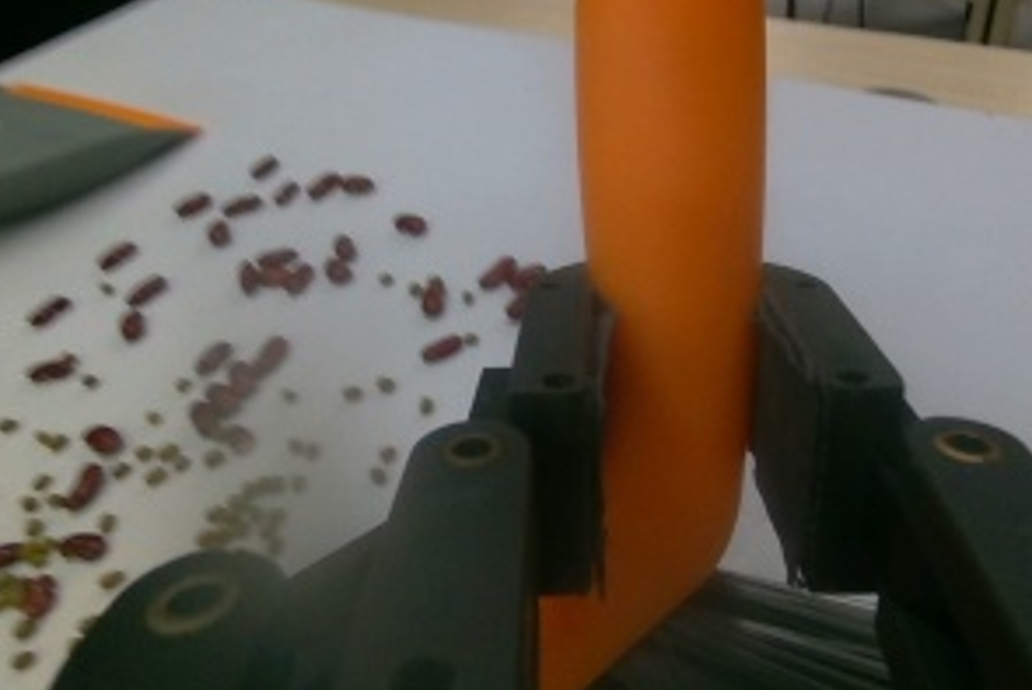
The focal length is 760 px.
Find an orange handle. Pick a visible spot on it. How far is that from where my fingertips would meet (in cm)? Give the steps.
Where the fingertips would meet: at (664, 326), depth ≈ 11.2 cm
Orange handle: at (669, 15), depth ≈ 7.7 cm
Ahead = object depth − fingertip depth = 7.7 − 11.2 = -3.5 cm
Right of the fingertips ≈ -0.2 cm
Down from the fingertips ≈ -3.3 cm
Straight-line distance = √(ahead² + right² + down²) = √((-3.5)² + (-0.2)² + (-3.3)²) = 4.8 cm
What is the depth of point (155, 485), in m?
0.231
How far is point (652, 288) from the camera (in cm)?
8.5
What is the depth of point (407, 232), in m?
0.311
